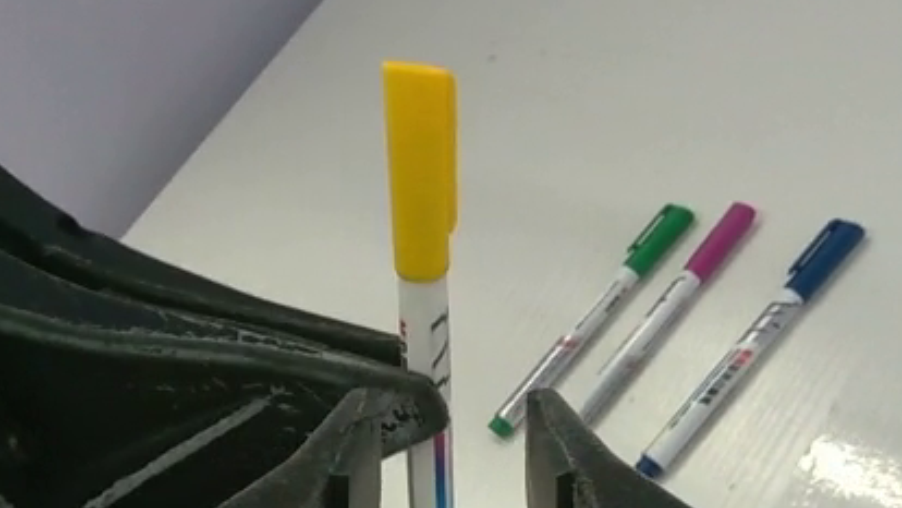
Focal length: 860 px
Query: Horizontally in the photo, is the path from the yellow cap at (423, 147) to the green-capped pen at (669, 223) to the right or to the left?
Result: right
Query: When the purple-capped pen at (630, 358) is moved to the yellow cap at (423, 147), does it go right or left in the photo?
Result: left
Query: Pretend the robot grabs the blue-capped pen at (833, 245) and brings it to the green-capped pen at (669, 223). Does the gripper carry it left or right in the frame?
Result: left
Query: Is the yellow cap at (423, 147) less broad than 30 mm?
Result: yes
Query: If the purple-capped pen at (630, 358) were pushed to the yellow cap at (423, 147), would it move closer to the viewer or farther from the viewer?
Result: closer
Query: The purple-capped pen at (630, 358) stays where it is. Does the green-capped pen at (669, 223) need to move up or down in the image to get there?
Result: down
Query: Does the yellow cap at (423, 147) have to move farther from or closer to the camera to get to the blue-capped pen at (833, 245)?
Result: farther
Query: Does the yellow cap at (423, 147) need to move down or up in the image so that it reaches the purple-capped pen at (630, 358)?
Result: down
